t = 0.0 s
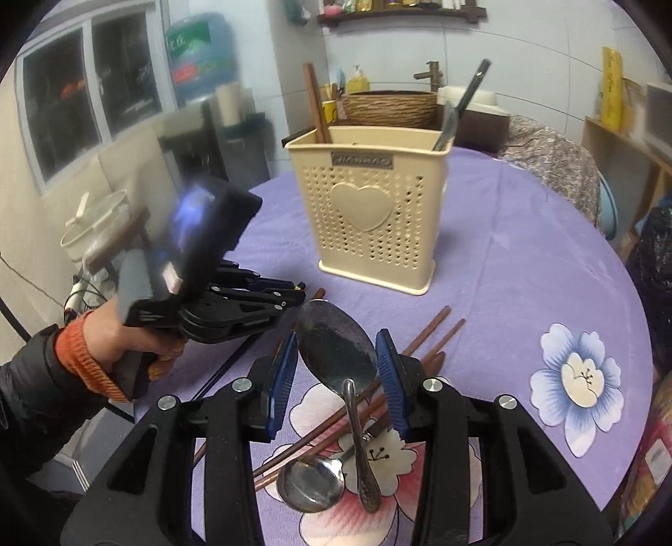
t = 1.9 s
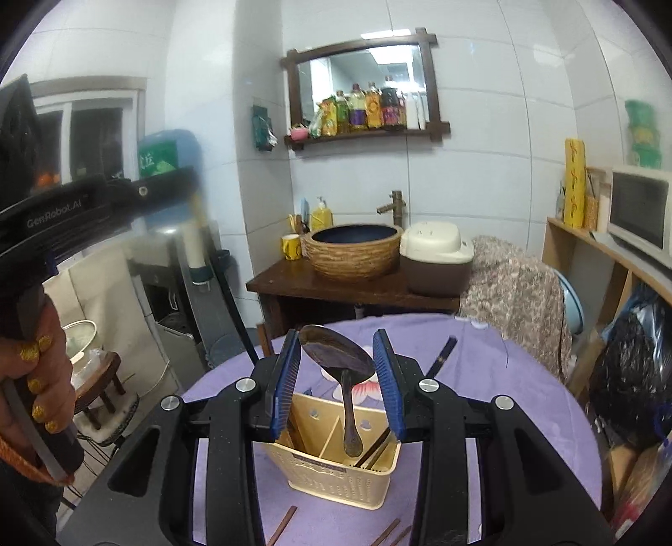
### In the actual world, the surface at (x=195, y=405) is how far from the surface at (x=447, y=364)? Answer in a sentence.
In the real scene, the surface at (x=195, y=405) and the surface at (x=447, y=364) are separated by 50 centimetres, point to point.

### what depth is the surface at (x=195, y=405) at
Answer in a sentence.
The surface at (x=195, y=405) has a depth from the camera of 6 centimetres.

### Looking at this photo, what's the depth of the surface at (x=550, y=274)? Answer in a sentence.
Looking through the camera, the surface at (x=550, y=274) is about 61 centimetres away.

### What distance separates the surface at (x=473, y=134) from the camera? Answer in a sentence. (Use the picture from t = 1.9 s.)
Along the camera's viewing axis, the surface at (x=473, y=134) is 90 centimetres out.

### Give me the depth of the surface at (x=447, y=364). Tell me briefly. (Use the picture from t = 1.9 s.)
The depth of the surface at (x=447, y=364) is 46 centimetres.

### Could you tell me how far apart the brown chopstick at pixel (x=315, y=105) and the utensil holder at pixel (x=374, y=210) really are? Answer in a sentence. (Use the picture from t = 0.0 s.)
The utensil holder at pixel (x=374, y=210) lies at a distance from the brown chopstick at pixel (x=315, y=105) of about 13 centimetres.

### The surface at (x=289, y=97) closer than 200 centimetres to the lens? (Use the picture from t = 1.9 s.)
Yep.

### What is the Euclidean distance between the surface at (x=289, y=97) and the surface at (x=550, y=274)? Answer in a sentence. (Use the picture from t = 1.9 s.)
Measured in 3D, the distance from the surface at (x=289, y=97) to the surface at (x=550, y=274) is 135 centimetres.

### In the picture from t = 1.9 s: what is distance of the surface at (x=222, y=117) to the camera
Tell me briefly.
The depth at the surface at (x=222, y=117) is 82 centimetres.

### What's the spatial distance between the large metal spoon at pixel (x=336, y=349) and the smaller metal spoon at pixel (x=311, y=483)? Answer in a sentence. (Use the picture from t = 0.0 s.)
In the real scene, the large metal spoon at pixel (x=336, y=349) and the smaller metal spoon at pixel (x=311, y=483) are separated by 11 centimetres, point to point.

